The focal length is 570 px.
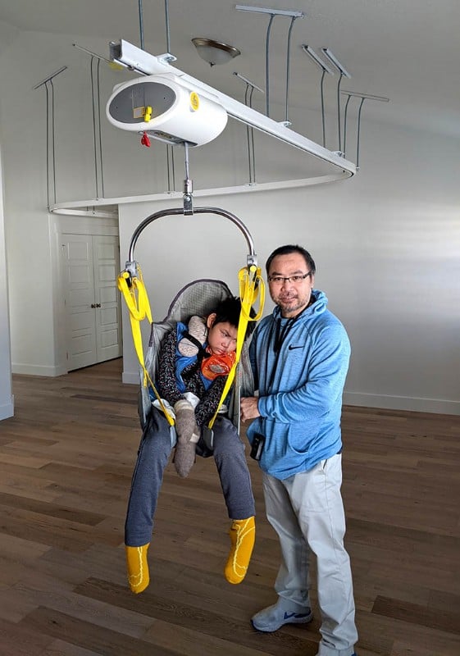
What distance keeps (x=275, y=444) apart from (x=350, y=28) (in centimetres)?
209

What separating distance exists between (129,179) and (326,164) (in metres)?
2.62

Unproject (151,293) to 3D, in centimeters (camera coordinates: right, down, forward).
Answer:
(-102, -45, 729)

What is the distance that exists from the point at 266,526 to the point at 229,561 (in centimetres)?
130

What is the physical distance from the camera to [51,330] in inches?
314

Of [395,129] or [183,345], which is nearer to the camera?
[183,345]

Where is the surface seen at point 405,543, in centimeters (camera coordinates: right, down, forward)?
(101, 124, 325)

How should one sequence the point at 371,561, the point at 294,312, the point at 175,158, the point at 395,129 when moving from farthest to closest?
1. the point at 175,158
2. the point at 395,129
3. the point at 371,561
4. the point at 294,312

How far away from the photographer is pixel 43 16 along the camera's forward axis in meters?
5.09

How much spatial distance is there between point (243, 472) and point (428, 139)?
15.3 feet

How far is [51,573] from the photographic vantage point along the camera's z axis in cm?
296

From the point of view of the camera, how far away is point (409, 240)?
588cm

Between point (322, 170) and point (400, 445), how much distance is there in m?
3.11

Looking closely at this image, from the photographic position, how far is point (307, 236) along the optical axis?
20.9ft

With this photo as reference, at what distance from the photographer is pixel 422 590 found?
9.11 feet

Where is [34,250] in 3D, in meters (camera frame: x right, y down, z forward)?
(-2.76, -1.10, 8.00)

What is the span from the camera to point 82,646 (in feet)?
7.88

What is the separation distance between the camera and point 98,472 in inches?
172

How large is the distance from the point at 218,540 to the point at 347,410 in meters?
3.15

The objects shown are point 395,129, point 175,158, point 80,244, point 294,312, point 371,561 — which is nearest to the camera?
point 294,312

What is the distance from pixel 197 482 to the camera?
163 inches

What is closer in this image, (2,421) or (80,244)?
(2,421)

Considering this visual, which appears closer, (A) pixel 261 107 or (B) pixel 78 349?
(A) pixel 261 107
